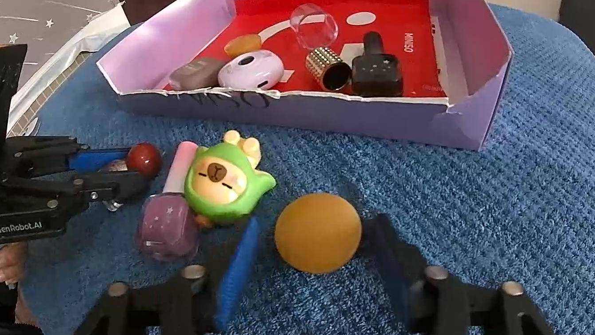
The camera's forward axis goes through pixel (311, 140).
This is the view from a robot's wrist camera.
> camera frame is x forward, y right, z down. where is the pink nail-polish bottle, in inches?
4.9, -3.0, 1.6
